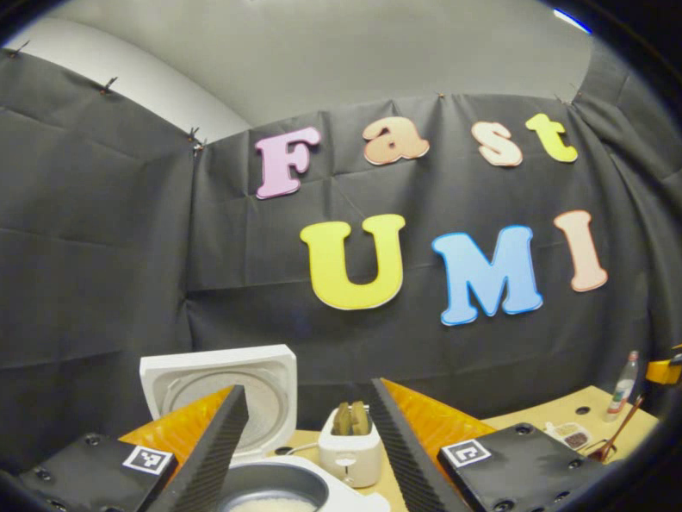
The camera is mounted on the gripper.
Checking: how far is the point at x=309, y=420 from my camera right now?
That's 80.3 centimetres.
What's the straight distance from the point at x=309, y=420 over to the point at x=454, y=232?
Around 88.4 centimetres, point to point.
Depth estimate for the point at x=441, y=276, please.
I'd estimate 84.6 centimetres.
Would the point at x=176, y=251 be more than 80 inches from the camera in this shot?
no
